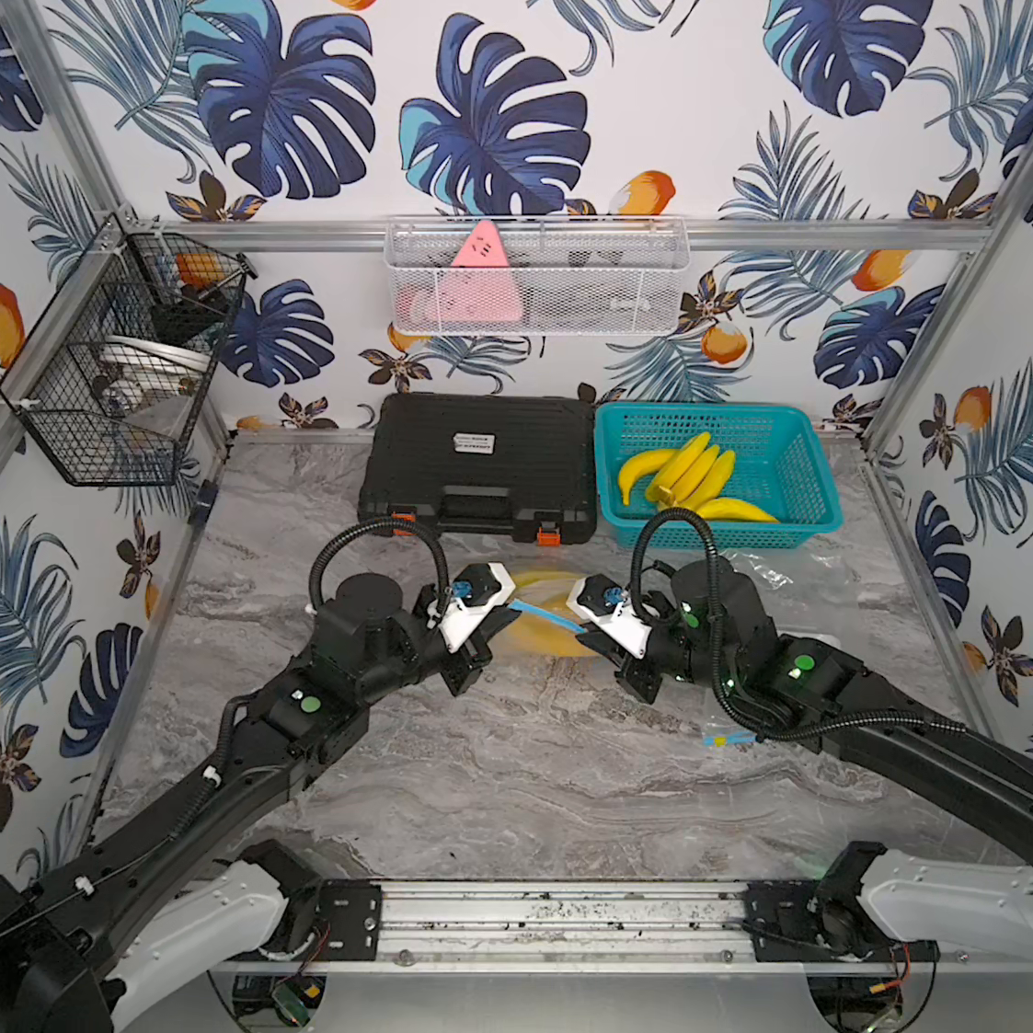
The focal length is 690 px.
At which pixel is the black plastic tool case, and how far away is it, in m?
(466, 465), 1.100 m
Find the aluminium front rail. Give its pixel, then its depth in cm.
(438, 927), 77.2 cm
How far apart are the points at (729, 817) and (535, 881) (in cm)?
24.9
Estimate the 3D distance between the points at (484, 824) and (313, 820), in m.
0.209
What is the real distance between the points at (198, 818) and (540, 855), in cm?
45.8
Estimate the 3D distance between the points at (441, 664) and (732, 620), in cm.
27.3
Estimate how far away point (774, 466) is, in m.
1.184
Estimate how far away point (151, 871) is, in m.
0.449
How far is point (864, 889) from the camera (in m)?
0.639
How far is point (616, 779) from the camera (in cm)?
86.6
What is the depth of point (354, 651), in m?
0.571
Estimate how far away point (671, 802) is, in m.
0.849
